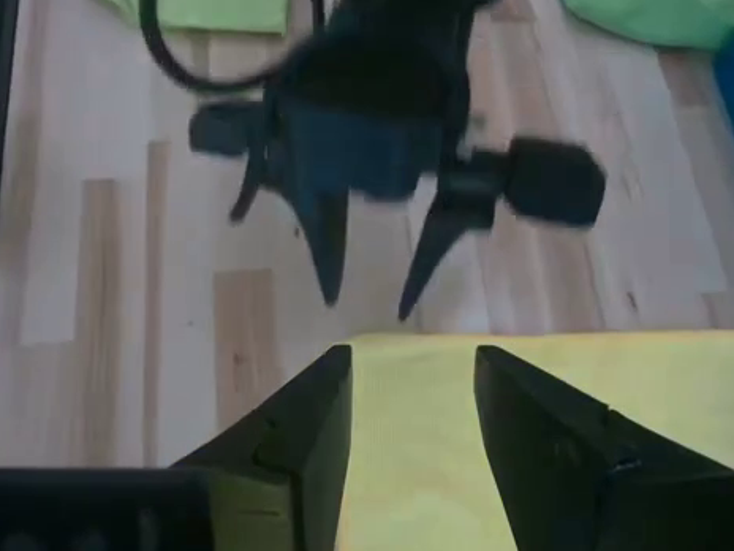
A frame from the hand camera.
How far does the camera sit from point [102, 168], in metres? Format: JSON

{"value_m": 0.352}

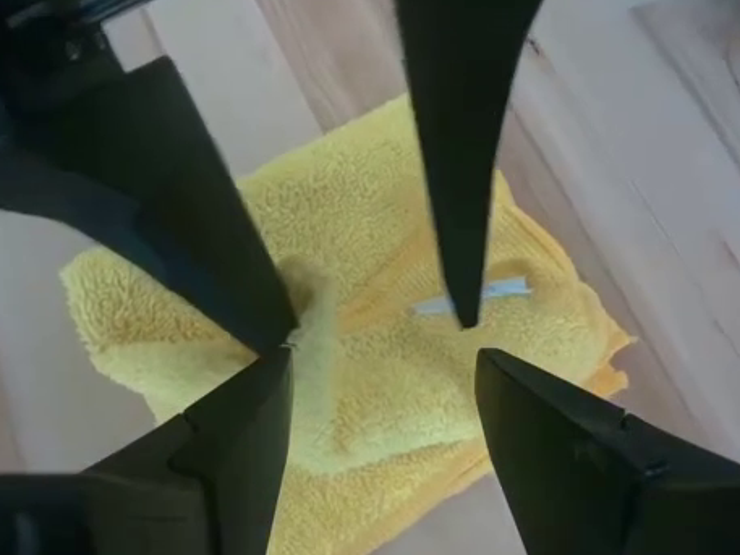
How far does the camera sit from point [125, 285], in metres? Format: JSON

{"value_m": 0.145}

